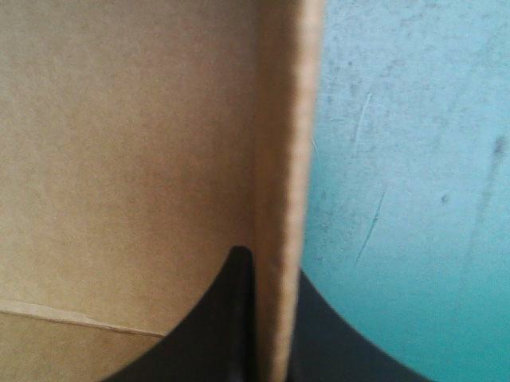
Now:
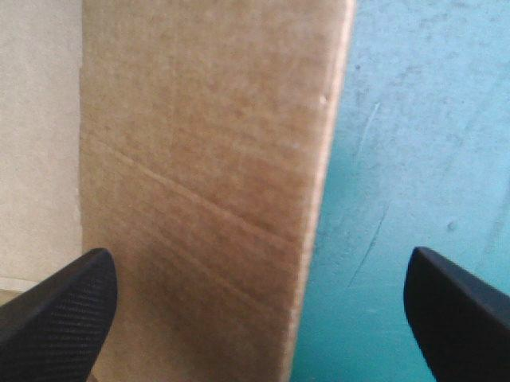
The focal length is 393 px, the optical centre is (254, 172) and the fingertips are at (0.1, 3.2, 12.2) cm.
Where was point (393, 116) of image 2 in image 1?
[384, 104]
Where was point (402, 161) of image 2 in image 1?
[395, 142]
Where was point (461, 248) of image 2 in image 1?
[456, 218]
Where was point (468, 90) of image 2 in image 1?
[447, 77]
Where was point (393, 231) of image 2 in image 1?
[393, 207]
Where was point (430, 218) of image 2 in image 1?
[425, 192]
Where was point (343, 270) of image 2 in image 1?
[351, 246]
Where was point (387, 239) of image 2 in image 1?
[388, 214]
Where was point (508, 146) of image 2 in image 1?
[488, 123]
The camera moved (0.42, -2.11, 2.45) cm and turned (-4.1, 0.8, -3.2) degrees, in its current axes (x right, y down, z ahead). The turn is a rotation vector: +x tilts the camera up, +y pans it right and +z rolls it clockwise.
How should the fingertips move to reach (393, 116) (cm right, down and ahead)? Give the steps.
Same point in image 1: (384, 104)
Lens distortion: small
Corrected for the turn = (384, 104) rotated by (4.1, -0.8, 3.2) degrees = (384, 82)
Parallax in y = 82 − 116 = -34 px
Pixels from centre = 82 − 172 = -90 px
Depth = (focal length × move down − pixels from centre × move ahead) / parallax = (393 × (-2.11) − (-90) × 2.45) / (-34) = (-829.23 − (-220.5)) / (-34) = -608.73 / (-34) = 17.9 cm
Right of the camera = (x − centre x) × depth / focal length = (393 − 254) × 17.9 / 393 = 6.3 cm
Down from the camera = (y − centre y) × depth / focal length = (116 − 172) × 17.9 / 393 = -2.6 cm
From the fingertips = (right, down, depth) − fingertips = (6.3, -2.6, 17.9) − (0.1, 3.2, 12.2) = (6.2, -5.8, 5.7) cm
Between the fingers? no
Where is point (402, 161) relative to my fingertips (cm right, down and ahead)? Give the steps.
Same point in image 1: (395, 142)
Lens distortion: small
Corrected for the turn = (395, 142) rotated by (4.1, -0.8, 3.2) degrees = (392, 122)
Parallax in y = 122 − 161 = -39 px
Pixels from centre = 122 − 172 = -50 px
Depth = (focal length × move down − pixels from centre × move ahead) / parallax = (393 × (-2.11) − (-50) × 2.45) / (-39) = (-829.23 − (-122.5)) / (-39) = -706.73 / (-39) = 18.1 cm
Right of the camera = (x − centre x) × depth / focal length = (402 − 254) × 18.1 / 393 = 6.8 cm
Down from the camera = (y − centre y) × depth / focal length = (161 − 172) × 18.1 / 393 = -0.5 cm
From the fingertips = (right, down, depth) − fingertips = (6.8, -0.5, 18.1) − (0.1, 3.2, 12.2) = (6.7, -3.7, 5.9) cm
Between the fingers? no
